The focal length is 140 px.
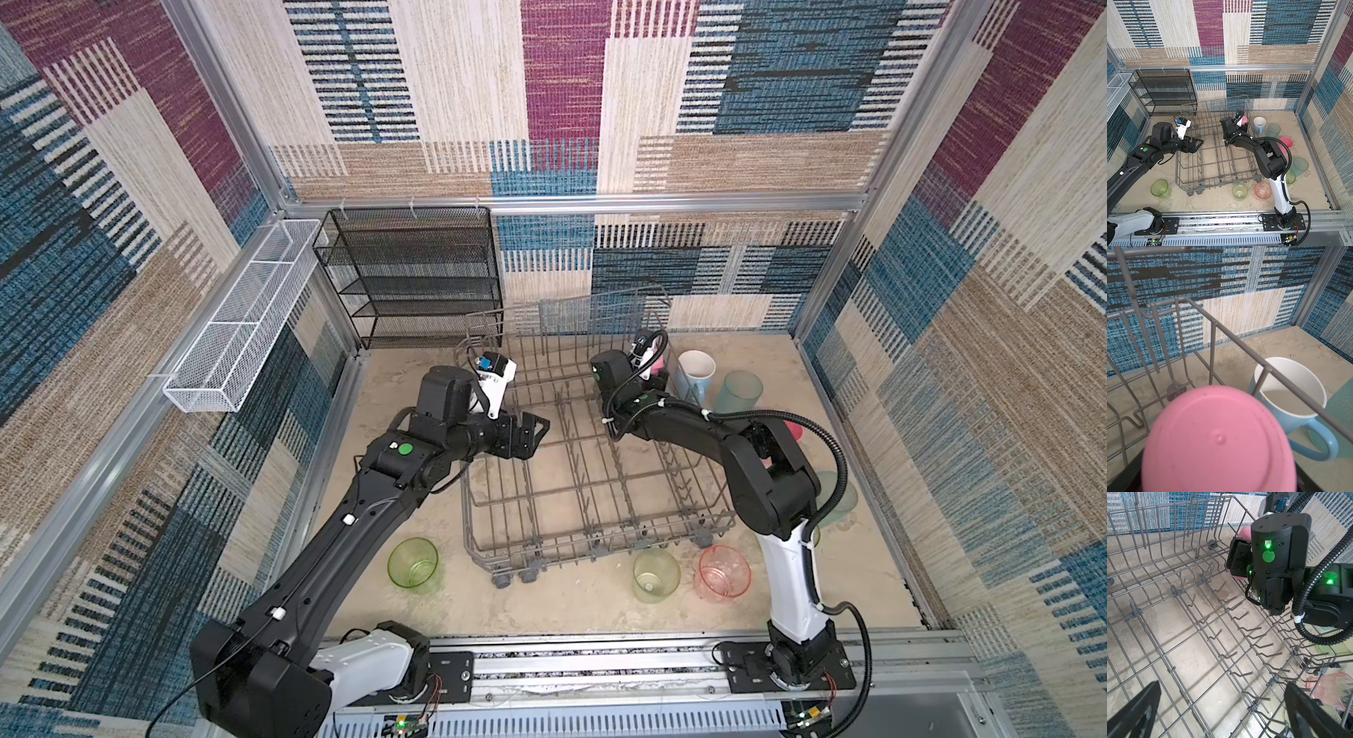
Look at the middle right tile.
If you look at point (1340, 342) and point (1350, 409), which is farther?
point (1340, 342)

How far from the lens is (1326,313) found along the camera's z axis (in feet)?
1.51

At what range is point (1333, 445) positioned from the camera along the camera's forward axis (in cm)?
15.0

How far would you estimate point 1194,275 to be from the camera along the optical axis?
0.26 metres

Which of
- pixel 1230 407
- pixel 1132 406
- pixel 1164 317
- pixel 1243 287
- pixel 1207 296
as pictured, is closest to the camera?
pixel 1230 407

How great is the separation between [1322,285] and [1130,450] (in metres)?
0.55

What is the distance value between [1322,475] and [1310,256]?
1.550 feet

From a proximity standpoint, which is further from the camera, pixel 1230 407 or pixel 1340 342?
pixel 1340 342

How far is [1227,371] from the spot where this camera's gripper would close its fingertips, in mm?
225

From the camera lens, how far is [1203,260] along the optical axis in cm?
24.9

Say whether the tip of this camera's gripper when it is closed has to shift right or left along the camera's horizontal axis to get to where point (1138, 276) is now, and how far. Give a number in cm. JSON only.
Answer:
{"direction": "left", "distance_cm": 13.8}

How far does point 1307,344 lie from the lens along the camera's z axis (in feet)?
1.40

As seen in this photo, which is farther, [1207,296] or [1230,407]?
[1207,296]

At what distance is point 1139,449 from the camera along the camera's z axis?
3.32 inches

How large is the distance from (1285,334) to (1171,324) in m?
0.33

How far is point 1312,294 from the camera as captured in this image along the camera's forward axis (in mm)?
448

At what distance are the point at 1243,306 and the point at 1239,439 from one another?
357mm

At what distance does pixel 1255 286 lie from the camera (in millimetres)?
351

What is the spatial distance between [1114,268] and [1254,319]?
0.34 m

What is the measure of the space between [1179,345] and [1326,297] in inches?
17.57

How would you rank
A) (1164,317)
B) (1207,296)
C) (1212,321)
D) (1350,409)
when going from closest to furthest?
(1212,321) → (1350,409) → (1164,317) → (1207,296)

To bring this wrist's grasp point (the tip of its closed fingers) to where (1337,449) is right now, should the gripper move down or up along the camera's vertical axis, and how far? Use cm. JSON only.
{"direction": "down", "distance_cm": 2.4}

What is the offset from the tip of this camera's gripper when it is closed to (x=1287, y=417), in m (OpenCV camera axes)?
(0.072, -0.003, 0.058)

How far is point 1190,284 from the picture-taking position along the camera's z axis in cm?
26.2

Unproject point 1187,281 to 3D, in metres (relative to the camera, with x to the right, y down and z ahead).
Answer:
(-0.082, -0.158, 0.256)

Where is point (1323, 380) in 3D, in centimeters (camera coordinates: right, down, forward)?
(20.7, 2.4, 34.3)

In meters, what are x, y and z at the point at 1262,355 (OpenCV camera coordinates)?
(0.079, -0.033, 0.368)
